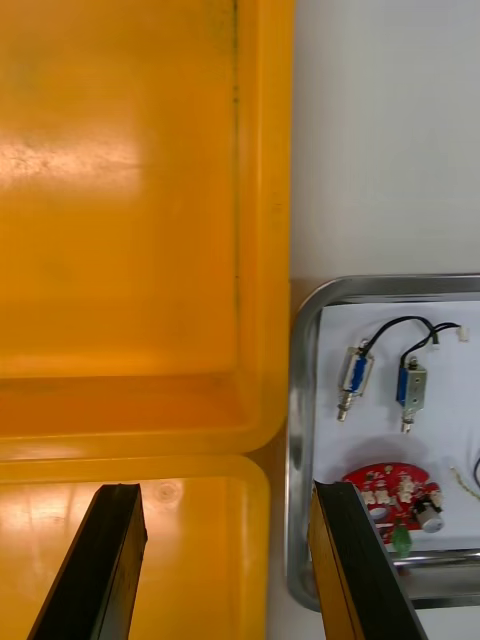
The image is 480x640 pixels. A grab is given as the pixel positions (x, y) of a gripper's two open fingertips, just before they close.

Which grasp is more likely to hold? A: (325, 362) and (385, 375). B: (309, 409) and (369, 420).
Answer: A

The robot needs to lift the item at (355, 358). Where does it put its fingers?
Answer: [[324, 375], [380, 384]]

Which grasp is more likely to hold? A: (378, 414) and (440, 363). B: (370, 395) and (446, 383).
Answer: B

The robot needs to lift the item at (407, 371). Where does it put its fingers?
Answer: [[381, 389], [435, 385]]

